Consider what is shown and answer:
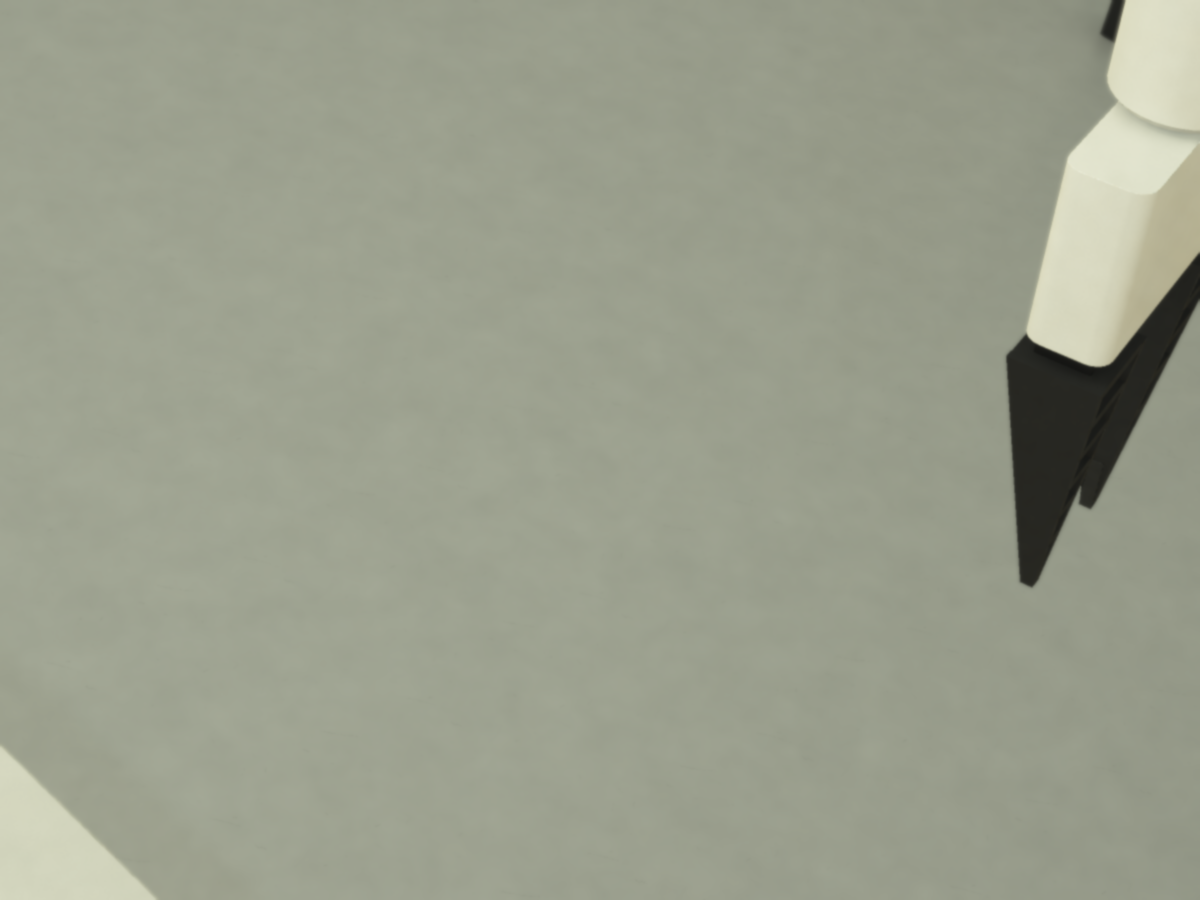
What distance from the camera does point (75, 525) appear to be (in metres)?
2.390

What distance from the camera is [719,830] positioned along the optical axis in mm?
2226

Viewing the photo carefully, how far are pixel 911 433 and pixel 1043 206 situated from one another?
57.5 cm

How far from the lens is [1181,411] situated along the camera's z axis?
2866 millimetres

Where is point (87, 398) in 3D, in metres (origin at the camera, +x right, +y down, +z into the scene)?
(-0.549, -0.055, 2.541)

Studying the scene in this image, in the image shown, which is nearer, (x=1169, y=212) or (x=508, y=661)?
(x=1169, y=212)

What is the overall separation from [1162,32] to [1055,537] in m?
0.177

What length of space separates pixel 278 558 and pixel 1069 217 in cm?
182.8

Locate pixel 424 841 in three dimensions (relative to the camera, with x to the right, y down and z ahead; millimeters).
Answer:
(-159, 356, 2155)

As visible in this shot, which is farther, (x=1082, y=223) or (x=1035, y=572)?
(x=1035, y=572)

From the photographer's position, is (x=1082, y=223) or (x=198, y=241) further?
(x=198, y=241)

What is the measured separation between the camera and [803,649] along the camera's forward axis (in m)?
2.434

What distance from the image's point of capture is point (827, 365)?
9.233ft

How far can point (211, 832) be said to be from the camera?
2.121 meters

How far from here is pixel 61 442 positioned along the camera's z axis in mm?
2481

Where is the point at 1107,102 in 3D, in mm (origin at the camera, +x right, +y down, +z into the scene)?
(730, -500, 3415)

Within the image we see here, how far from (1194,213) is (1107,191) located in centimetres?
6.1

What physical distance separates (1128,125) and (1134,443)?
220.6 cm

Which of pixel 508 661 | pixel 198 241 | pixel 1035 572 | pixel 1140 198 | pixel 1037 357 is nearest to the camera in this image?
pixel 1140 198

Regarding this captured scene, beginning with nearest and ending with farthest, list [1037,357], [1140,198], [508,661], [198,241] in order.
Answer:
[1140,198], [1037,357], [508,661], [198,241]

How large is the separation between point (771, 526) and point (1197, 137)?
1.932 m

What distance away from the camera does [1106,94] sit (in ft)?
11.261

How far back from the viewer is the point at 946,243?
10.039 feet
